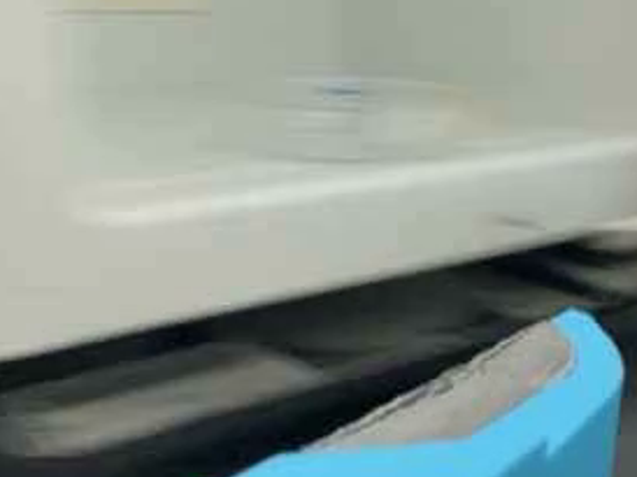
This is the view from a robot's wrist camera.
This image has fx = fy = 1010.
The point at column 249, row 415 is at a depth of 11.3 inches.
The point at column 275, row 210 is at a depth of 12.6 inches.
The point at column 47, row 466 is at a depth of 10.4 inches.
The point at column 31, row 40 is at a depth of 10.6 inches.
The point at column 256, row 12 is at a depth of 24.3 inches.
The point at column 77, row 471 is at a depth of 10.4 inches.
